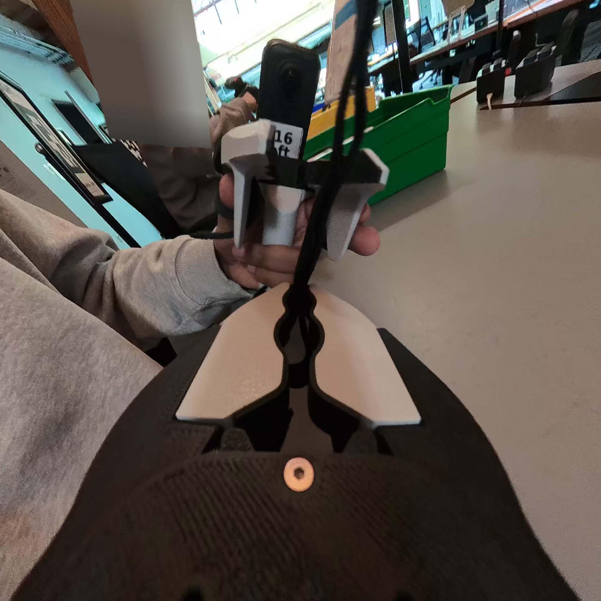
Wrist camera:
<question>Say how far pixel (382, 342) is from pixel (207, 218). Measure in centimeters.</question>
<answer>roughly 101.0 cm</answer>
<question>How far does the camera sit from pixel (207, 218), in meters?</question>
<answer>roughly 0.963 m</answer>
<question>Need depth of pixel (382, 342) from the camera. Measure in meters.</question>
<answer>roughly 0.090 m</answer>
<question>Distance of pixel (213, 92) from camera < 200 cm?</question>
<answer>no</answer>
